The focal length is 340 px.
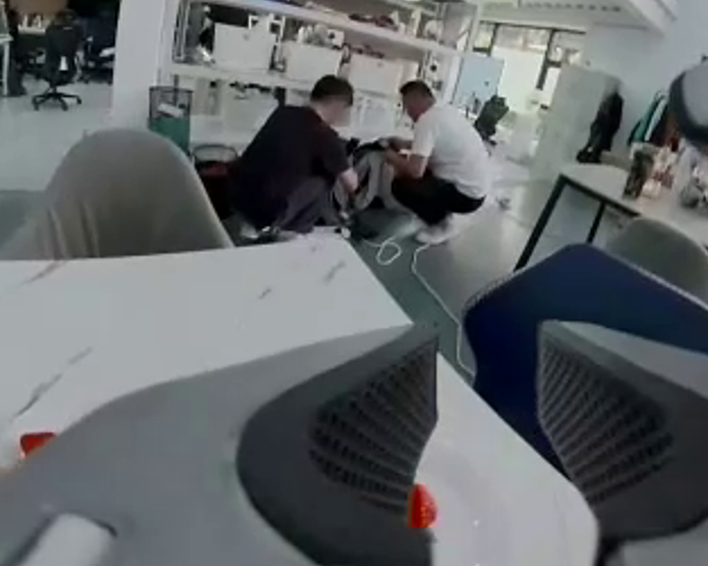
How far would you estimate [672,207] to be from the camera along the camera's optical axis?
0.93 meters

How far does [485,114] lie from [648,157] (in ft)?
16.50

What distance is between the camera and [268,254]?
504mm

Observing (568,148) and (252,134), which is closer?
(252,134)

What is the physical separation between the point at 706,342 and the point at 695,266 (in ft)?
1.56

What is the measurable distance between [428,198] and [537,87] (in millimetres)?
4612

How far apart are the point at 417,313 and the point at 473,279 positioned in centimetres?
46.2

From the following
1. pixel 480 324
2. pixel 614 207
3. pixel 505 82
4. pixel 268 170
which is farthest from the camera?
pixel 505 82

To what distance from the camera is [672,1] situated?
1.85 m

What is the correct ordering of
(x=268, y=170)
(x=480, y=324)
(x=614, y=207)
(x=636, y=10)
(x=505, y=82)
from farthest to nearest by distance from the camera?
(x=505, y=82) → (x=636, y=10) → (x=268, y=170) → (x=614, y=207) → (x=480, y=324)

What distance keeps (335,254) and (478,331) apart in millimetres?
290

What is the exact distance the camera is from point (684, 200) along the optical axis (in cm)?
95.6

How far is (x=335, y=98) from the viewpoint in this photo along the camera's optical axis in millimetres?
1481

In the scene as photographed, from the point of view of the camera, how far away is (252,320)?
41.4 cm

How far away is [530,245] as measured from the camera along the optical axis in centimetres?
148.5

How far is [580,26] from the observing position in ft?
10.57

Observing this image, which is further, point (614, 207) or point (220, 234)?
point (614, 207)

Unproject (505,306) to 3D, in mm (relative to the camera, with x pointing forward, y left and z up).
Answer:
(552, -245, -51)

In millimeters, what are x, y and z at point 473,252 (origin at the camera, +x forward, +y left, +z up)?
(2092, -736, 169)

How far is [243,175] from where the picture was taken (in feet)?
4.99

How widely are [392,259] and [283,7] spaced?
4.987 feet

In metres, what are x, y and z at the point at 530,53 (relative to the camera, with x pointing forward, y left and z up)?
(4.373, -2.824, 3.874)

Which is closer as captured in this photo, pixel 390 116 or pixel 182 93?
pixel 182 93
